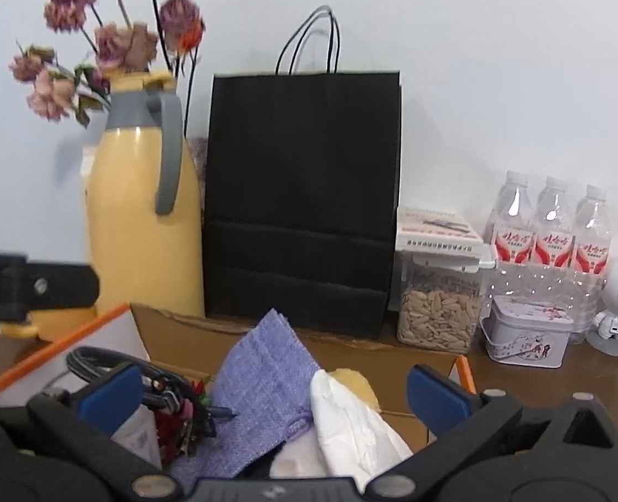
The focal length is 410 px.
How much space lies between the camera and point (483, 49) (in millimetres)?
494

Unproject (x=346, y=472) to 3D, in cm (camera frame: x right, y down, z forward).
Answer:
(2.0, 10.5, 17.4)

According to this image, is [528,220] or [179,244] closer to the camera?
[179,244]

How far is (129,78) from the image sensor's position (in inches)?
15.47

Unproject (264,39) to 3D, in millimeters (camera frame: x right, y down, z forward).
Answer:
(-63, -331, 573)

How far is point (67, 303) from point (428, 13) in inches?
22.96

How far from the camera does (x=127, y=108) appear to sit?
40.1 centimetres

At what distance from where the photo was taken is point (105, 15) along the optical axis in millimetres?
630

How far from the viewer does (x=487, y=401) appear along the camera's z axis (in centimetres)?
8.6

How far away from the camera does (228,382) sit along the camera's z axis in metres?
0.272

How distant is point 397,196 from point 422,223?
4.4 cm

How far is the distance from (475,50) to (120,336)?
1.902ft

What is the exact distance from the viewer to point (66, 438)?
61 mm

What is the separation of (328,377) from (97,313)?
0.354 m

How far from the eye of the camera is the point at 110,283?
42.6 centimetres

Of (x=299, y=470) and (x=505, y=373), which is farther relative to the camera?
(x=505, y=373)

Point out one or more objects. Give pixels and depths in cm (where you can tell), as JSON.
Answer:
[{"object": "white cloth", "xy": [351, 417], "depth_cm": 19.9}, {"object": "seed jar", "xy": [436, 307], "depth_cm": 46.7}, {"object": "purple woven pouch", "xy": [268, 368], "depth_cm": 25.9}, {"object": "coiled black braided cable", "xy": [99, 359]}, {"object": "tin", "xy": [527, 332], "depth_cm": 43.4}]

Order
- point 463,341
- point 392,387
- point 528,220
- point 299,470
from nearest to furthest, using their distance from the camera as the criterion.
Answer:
point 299,470, point 392,387, point 463,341, point 528,220
